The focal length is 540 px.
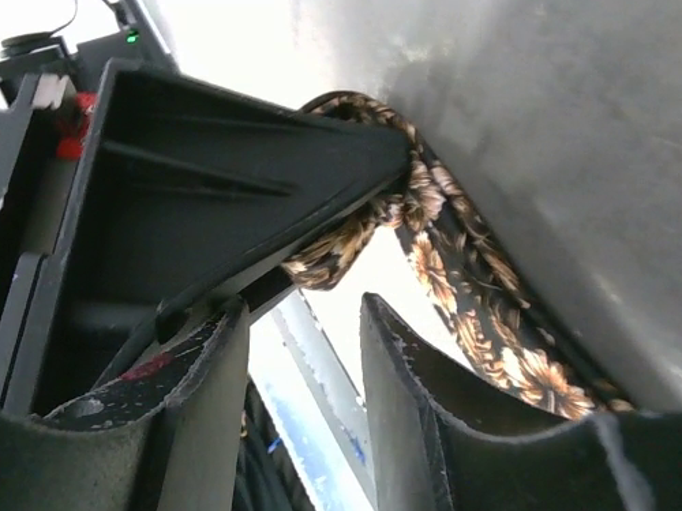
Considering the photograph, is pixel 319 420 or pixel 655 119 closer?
pixel 655 119

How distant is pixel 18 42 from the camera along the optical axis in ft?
1.414

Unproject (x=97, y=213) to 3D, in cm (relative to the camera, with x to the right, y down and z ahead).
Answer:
(-5.5, -1.0, 11.8)

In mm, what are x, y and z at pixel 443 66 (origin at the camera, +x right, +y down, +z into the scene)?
(24, -45, 125)

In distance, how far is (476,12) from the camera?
0.355 feet

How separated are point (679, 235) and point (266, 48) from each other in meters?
0.185

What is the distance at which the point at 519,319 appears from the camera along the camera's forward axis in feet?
0.422

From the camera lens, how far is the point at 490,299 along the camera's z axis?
13.5cm

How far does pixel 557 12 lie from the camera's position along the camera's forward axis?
92mm

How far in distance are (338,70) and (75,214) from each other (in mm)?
100

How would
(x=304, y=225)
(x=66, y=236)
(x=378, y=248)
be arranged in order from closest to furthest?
(x=66, y=236) < (x=304, y=225) < (x=378, y=248)

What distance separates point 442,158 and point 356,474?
1.048ft

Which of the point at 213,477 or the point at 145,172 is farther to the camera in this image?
the point at 145,172

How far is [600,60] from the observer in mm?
88

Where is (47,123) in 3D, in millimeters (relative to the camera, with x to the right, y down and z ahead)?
(-71, -32, 123)

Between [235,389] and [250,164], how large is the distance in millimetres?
55

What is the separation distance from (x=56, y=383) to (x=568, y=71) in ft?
0.368

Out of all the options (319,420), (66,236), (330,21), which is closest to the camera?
(66,236)

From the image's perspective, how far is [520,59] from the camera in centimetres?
10.3

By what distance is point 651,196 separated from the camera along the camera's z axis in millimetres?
91

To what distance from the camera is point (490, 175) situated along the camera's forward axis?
12.7 cm

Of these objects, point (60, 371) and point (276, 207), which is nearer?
point (60, 371)

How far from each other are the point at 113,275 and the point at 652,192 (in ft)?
0.351
